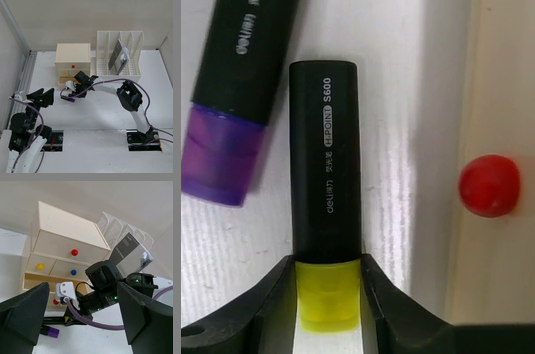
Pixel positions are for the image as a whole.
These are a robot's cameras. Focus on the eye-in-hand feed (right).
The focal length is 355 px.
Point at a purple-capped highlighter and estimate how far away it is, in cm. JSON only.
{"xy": [233, 98], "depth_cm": 11.7}
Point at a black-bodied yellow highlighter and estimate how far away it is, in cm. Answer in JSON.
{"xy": [325, 178], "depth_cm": 12.8}
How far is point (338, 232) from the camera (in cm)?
13.3
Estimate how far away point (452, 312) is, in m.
0.159
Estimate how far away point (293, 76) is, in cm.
12.4
